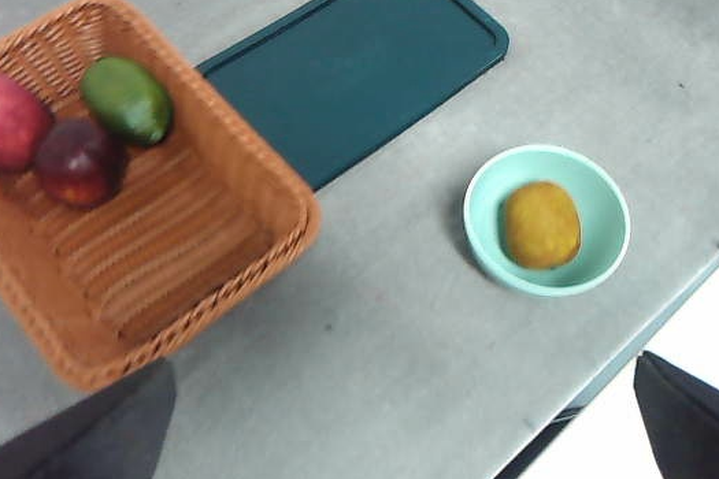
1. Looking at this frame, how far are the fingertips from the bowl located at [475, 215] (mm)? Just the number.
369
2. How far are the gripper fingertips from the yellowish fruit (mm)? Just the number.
352
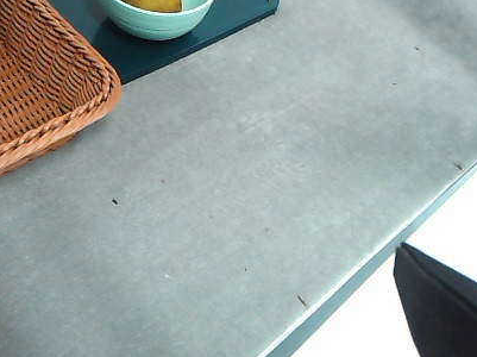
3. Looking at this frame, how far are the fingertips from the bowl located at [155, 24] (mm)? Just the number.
403
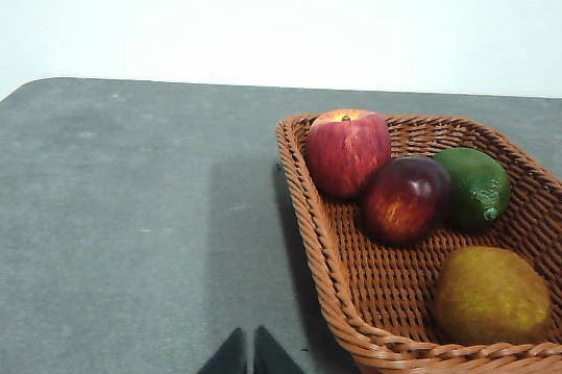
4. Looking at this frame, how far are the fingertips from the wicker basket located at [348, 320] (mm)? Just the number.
96
